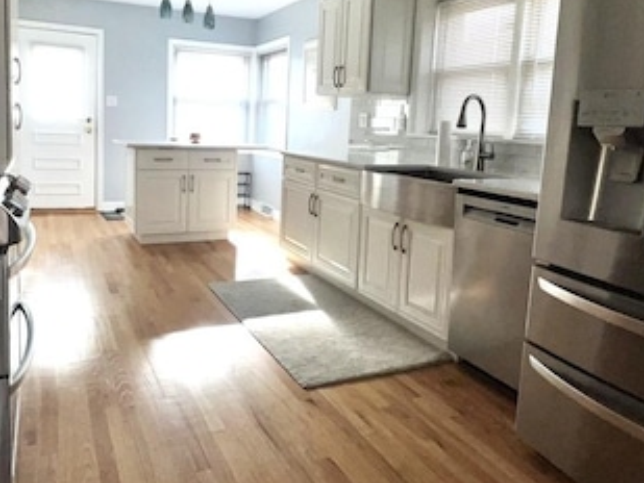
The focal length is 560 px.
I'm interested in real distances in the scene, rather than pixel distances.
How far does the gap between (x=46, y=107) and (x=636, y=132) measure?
18.6 ft

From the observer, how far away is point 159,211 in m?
4.63

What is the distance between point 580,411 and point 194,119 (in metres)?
5.69

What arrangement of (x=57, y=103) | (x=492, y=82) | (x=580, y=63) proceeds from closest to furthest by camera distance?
(x=580, y=63)
(x=492, y=82)
(x=57, y=103)

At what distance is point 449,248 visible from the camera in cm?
267

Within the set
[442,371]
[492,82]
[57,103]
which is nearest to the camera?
[442,371]

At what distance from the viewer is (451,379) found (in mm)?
2567

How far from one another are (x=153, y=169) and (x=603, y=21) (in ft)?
12.2

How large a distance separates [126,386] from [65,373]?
11.6 inches

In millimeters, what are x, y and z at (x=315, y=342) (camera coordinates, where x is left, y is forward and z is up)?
(44, 2840, -489)

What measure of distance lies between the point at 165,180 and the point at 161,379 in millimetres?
2587

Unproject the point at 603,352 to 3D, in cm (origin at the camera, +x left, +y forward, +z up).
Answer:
(-79, 167, -31)

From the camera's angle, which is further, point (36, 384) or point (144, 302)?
point (144, 302)

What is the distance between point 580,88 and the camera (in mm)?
1681

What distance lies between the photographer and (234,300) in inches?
132

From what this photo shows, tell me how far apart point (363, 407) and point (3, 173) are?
1.68 meters

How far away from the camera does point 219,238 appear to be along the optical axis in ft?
16.3

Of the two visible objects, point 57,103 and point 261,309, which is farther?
point 57,103

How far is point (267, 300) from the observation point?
11.2 feet

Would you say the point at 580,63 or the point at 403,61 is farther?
the point at 403,61

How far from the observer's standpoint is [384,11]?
11.9ft

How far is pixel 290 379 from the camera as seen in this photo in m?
2.45

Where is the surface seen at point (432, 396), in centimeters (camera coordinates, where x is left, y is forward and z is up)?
(-45, 241, -63)
